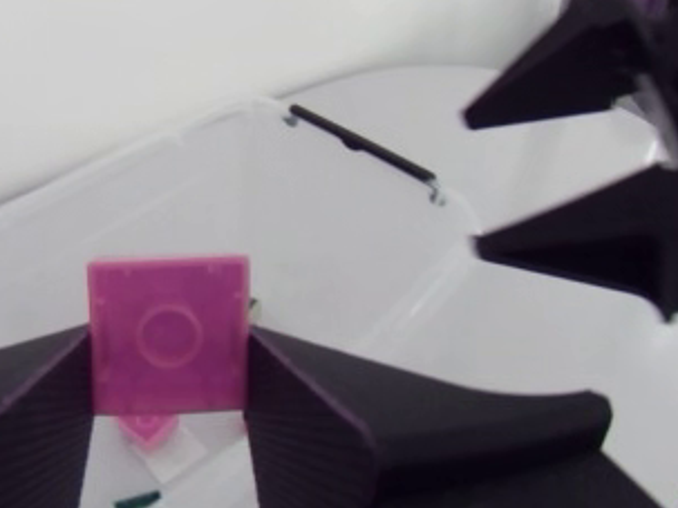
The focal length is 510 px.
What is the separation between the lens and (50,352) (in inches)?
2.81

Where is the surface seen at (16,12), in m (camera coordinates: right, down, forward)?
(-0.295, -0.234, 0.371)

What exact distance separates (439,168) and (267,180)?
31.2 centimetres

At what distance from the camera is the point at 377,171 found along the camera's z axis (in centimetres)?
29.6

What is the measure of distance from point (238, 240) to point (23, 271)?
0.174 meters

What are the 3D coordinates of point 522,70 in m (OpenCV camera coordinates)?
(0.084, -0.074, 0.201)

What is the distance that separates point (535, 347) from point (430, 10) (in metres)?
0.658

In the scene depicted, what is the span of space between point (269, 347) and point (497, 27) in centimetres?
118.6

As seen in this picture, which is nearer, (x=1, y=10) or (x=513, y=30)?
(x=1, y=10)

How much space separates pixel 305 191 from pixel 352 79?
1.545ft

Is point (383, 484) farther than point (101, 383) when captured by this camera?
No

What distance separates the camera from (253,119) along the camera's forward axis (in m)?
0.332

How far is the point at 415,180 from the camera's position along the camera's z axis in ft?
0.935

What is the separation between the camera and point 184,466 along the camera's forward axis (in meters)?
0.318

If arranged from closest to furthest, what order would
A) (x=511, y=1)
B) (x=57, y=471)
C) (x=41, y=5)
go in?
(x=57, y=471) < (x=41, y=5) < (x=511, y=1)

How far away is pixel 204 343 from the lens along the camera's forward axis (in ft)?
0.320

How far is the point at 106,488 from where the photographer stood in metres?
0.294

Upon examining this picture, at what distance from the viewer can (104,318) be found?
0.298 feet

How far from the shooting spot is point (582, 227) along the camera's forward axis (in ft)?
0.491

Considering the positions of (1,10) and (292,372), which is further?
(1,10)

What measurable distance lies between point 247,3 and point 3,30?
0.302 meters

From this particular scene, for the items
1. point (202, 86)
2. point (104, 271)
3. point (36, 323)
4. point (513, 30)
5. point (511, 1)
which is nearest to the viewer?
point (104, 271)

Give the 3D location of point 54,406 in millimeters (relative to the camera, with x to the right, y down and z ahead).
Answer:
(-41, 24, 65)
